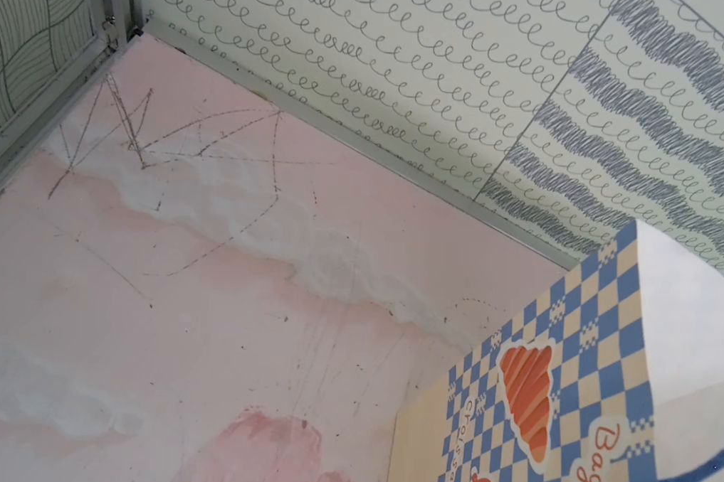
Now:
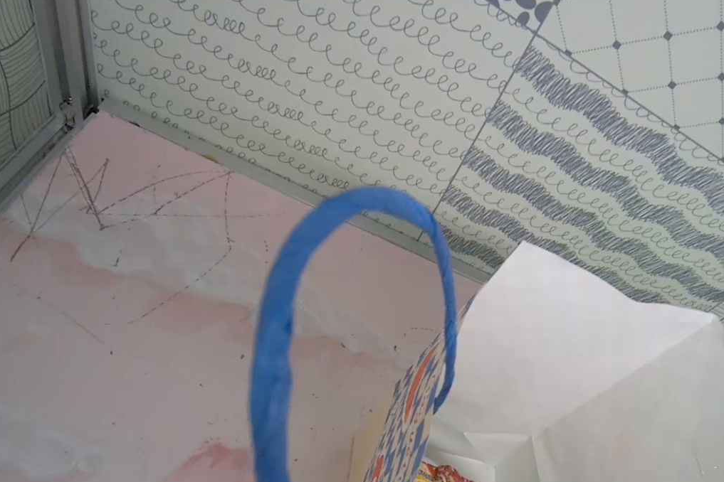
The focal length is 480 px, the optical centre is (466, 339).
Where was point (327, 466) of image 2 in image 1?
[369, 444]
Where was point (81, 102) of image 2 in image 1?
[125, 21]
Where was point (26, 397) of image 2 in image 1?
[63, 349]
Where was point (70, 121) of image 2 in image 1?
[113, 43]
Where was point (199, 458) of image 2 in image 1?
[238, 426]
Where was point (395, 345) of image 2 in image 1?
[445, 317]
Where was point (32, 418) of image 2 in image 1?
[68, 372]
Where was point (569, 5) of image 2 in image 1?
out of view
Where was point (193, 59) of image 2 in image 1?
out of view
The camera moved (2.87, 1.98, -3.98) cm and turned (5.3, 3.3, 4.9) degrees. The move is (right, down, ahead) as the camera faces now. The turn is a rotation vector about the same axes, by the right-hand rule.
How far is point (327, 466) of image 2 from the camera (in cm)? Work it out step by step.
Match in image 1: (369, 444)
Lens distortion: small, but non-square pixels can throw off triangulation
Estimated depth ≈ 42.2 cm
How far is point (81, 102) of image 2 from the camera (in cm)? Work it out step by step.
Match in image 1: (125, 21)
Lens distortion: small, but non-square pixels can throw off triangulation
Estimated depth ≈ 49.8 cm
